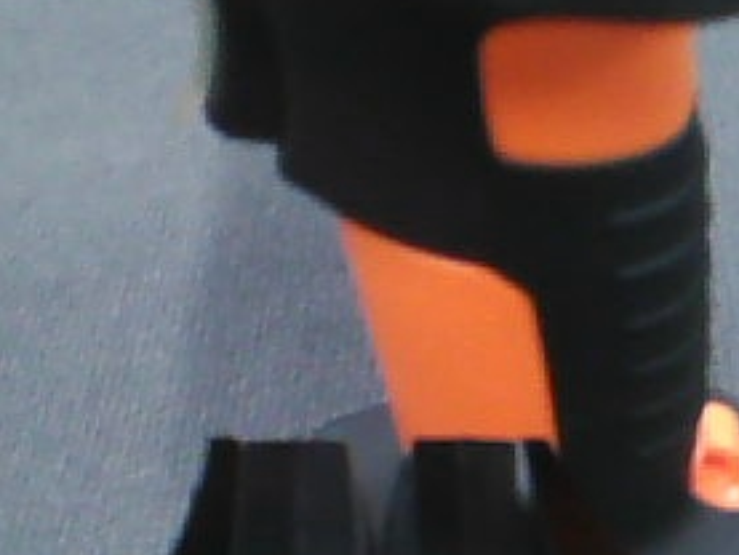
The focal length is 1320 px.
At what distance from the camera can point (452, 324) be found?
0.121m

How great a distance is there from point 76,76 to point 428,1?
0.244 meters

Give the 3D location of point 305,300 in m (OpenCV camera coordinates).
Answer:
(-0.013, 0.005, 0.280)

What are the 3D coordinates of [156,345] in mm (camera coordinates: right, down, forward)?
(-44, 14, 280)

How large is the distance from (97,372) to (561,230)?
175 mm

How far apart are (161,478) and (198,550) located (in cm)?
16.3

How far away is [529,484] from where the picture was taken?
0.337 feet

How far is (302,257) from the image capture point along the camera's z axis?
290mm

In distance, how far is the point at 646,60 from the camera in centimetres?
10.9

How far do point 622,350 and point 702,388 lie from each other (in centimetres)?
1.7

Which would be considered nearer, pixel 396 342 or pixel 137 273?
pixel 396 342

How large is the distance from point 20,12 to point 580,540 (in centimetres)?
31.8

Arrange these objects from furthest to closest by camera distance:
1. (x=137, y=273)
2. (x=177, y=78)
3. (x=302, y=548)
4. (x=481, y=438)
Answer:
(x=177, y=78) → (x=137, y=273) → (x=481, y=438) → (x=302, y=548)

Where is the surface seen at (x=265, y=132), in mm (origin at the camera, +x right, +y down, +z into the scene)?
(-12, -18, 160)

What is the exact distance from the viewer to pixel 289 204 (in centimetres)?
30.3

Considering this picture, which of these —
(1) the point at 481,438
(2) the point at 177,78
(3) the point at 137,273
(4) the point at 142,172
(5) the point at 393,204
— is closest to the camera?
(1) the point at 481,438

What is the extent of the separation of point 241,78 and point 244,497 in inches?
2.69

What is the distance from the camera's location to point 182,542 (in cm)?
9.9

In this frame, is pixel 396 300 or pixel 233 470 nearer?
pixel 233 470

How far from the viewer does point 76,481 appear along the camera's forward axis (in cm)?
26.0

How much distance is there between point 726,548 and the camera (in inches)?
6.32

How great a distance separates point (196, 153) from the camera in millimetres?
320
